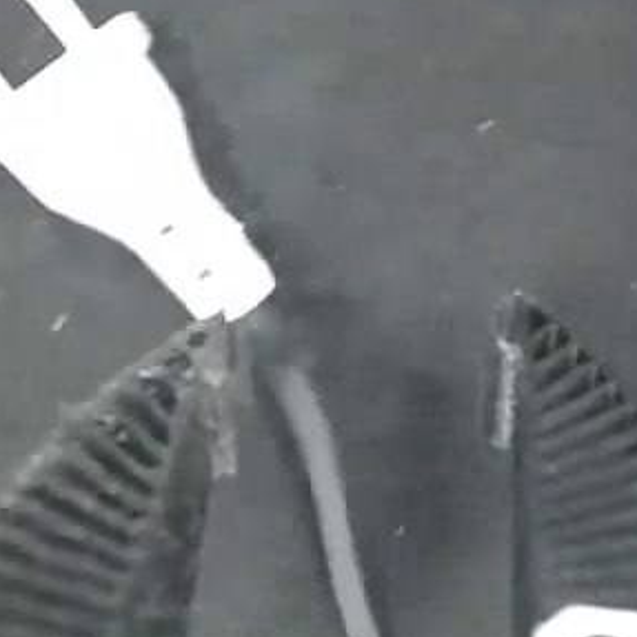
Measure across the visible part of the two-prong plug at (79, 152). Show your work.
Real size ≈ 2.3 cm
Endpoints: (20, 183), (178, 103)
Size in the image = √((178 − 20)² + (183 − 103)²) = 177 px
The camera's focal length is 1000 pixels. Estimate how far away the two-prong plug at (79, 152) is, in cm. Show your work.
Distance = focal length × real size / size in the image = 1000 × 2.3 / 177 = 13.0 cm
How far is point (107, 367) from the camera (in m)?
0.142
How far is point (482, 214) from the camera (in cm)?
14.6
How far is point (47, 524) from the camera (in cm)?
9.3
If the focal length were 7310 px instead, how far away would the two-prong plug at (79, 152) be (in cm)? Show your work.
Distance = focal length × real size / size in the image = 7310 × 2.3 / 177 = 95.0 cm
